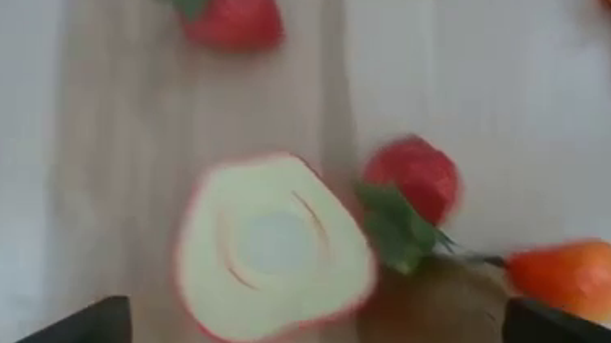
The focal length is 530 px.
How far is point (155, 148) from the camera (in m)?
0.176
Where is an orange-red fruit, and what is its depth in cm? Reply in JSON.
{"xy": [571, 273], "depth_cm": 16.6}
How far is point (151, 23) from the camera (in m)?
0.181
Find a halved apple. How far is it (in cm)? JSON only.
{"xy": [273, 257], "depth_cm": 14.6}
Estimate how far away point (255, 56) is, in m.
0.184
